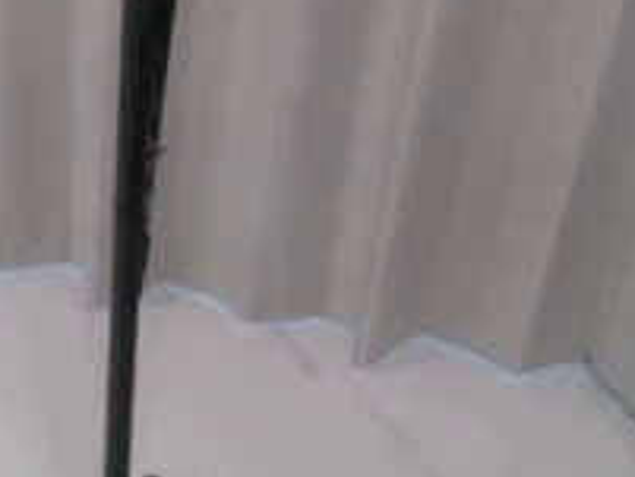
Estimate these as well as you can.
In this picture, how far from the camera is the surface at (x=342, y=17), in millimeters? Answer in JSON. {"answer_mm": 1355}
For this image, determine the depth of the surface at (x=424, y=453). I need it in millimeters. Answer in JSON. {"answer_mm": 1444}
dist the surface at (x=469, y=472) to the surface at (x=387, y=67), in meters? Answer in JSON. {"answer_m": 0.560}
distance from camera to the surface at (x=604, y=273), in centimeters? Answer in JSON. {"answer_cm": 153.6}
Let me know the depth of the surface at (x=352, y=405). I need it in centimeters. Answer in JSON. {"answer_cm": 149.4}
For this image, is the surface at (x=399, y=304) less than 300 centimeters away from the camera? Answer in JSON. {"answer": true}
